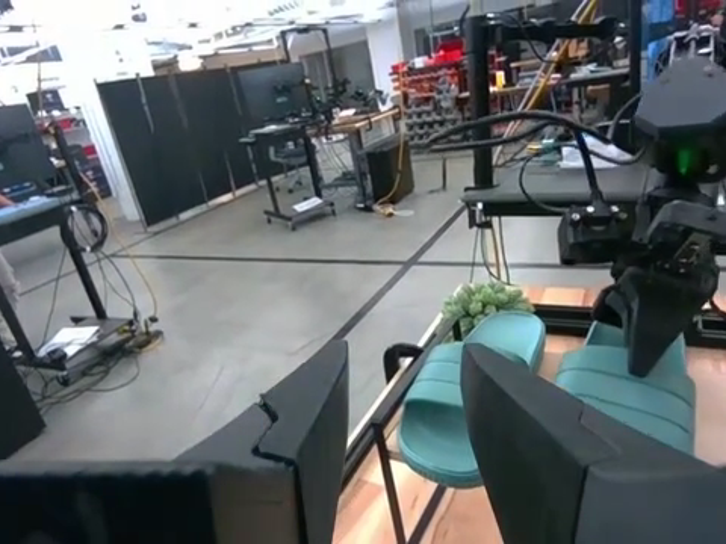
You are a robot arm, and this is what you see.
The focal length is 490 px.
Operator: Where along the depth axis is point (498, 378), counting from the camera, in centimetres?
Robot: 8.5cm, roughly.
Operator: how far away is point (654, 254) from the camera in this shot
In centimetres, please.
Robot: Looks like 35.7cm.
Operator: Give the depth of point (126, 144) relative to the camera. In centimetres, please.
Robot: That's 486.8cm.
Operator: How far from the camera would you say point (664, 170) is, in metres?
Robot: About 0.379m.
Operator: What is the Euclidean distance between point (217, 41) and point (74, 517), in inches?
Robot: ~244.6in
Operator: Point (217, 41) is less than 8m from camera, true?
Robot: Yep.
